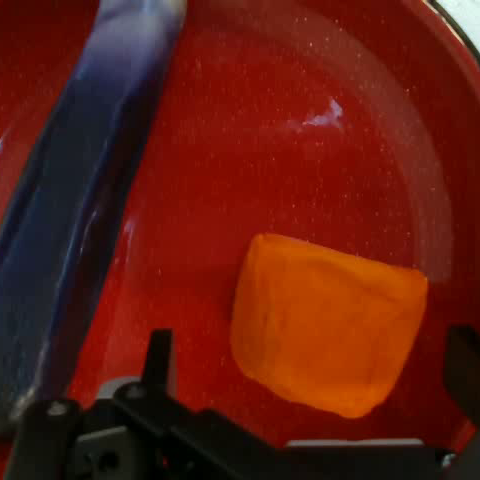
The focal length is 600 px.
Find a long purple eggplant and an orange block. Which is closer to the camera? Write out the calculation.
Long purple eggplant: at (66, 251), depth ≈ 21.9 cm
Orange block: at (325, 324), depth ≈ 18.0 cm
Depths: 18.0 < 21.9
Closer: orange block
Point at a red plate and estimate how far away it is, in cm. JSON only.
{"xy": [275, 131], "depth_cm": 24.9}
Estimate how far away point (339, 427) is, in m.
0.235
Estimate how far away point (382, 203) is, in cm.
24.0
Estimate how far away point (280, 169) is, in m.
0.247
